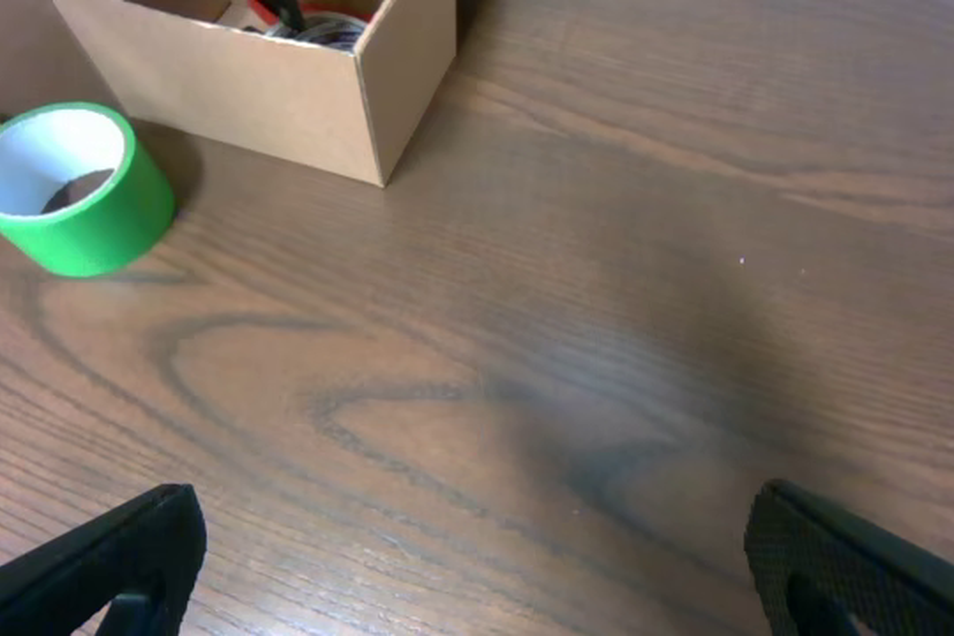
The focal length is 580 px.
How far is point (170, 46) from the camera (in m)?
0.306
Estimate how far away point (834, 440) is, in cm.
28.9
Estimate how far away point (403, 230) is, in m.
0.345
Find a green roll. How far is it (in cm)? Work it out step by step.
Pixel: (66, 142)
Opposite edges: (7, 123), (139, 255)
Span in the image = sqrt((139 - 7)^2 + (255 - 123)^2) = 187 px
True span: about 9.9 cm
Depth = focal length * true span / span in the image = 580 * 9.9 / 187 = 30.7 cm
